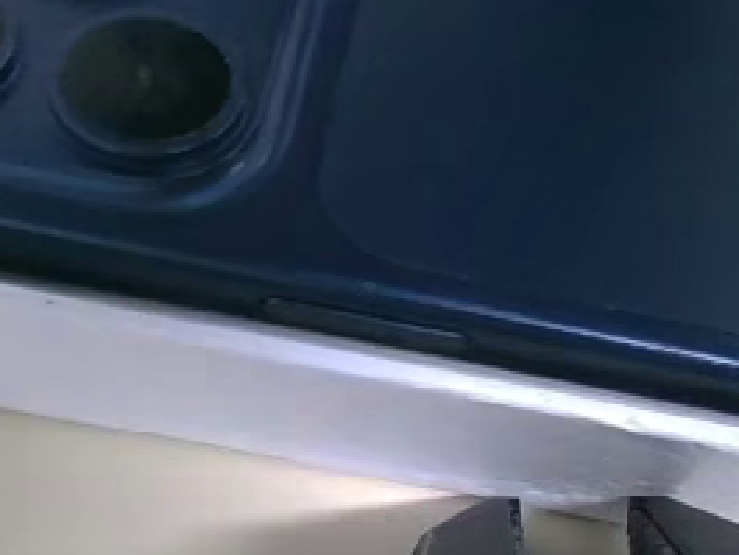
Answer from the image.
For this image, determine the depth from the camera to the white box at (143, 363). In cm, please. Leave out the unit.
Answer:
9.1
